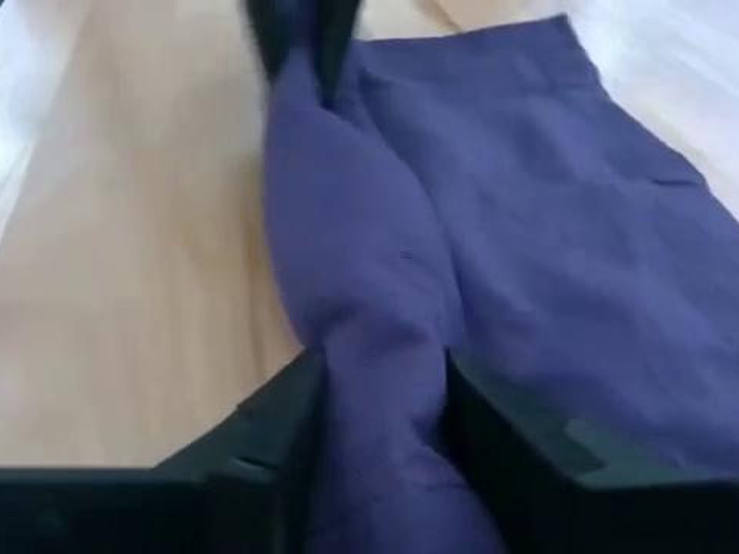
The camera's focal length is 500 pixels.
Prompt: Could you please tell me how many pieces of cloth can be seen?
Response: One piece of cloth.

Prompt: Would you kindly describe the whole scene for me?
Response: A purplish-blue cloth lies on a pale, wood-grained surface. Dark gripper jaws at the bottom of the view are on either side of a bunched-up part of the cloth, and another dark, blurry object touches it near the top. The rest of the cloth spreads out to the right.

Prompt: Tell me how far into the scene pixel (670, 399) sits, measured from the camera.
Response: That's 4.1in.

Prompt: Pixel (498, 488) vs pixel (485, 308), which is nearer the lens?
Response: Closer: pixel (498, 488)

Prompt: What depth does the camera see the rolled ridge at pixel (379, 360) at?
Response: Close to 3.6in.

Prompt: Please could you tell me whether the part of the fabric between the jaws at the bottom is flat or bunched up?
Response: It is bunched up into a raised fold.

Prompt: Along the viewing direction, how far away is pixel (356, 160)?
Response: Looks like 5.1in.

